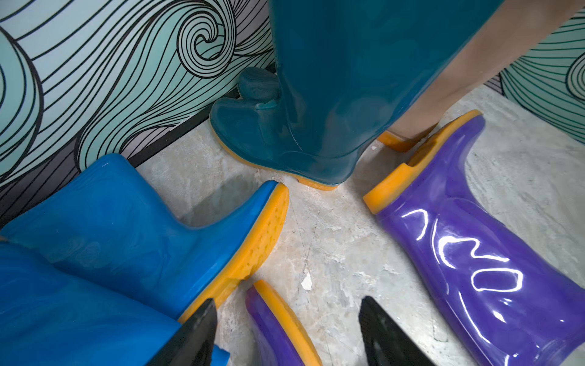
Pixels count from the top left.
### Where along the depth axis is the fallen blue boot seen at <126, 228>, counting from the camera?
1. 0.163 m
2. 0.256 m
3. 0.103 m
2.

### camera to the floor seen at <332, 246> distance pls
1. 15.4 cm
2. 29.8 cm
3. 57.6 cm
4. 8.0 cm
2.

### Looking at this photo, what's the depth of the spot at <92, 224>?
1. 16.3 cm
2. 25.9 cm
2.

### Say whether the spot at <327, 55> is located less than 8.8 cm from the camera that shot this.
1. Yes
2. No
2.

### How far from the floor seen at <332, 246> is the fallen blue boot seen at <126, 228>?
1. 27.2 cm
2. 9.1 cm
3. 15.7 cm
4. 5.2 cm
1.

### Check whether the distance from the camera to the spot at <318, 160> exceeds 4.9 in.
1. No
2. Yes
2.

